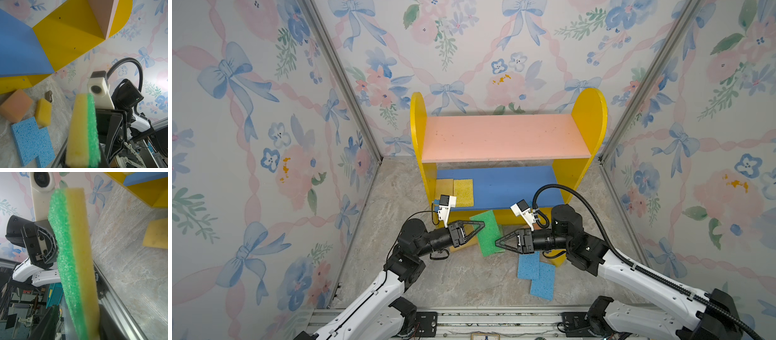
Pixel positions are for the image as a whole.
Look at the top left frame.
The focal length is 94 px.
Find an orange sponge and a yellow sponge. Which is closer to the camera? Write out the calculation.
Orange sponge: at (15, 106), depth ≈ 30.9 cm
Yellow sponge: at (43, 112), depth ≈ 41.6 cm
Comparison: 30.9 < 41.6
Answer: orange sponge
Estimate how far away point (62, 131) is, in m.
0.52
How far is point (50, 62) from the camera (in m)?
0.42
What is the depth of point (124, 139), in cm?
20.5
